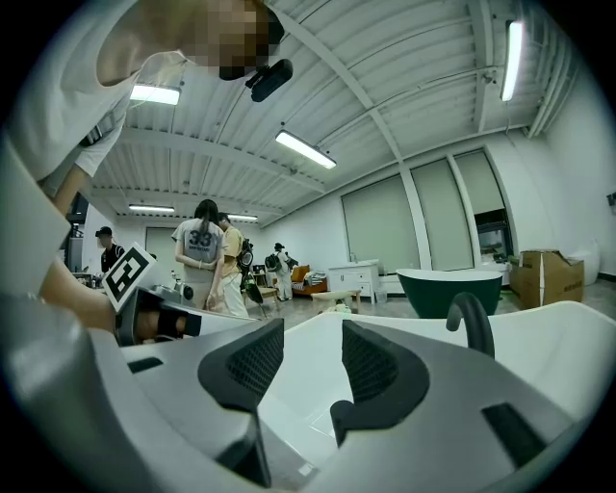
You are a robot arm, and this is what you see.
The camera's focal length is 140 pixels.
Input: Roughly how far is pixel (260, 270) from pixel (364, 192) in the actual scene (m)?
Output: 4.35 metres.
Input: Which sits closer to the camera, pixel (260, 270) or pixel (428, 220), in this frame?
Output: Pixel (428, 220).
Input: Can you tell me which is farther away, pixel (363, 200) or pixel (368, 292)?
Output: Pixel (363, 200).
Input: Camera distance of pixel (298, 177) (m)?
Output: 3.01 metres.
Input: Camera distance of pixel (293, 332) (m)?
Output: 0.70 metres.
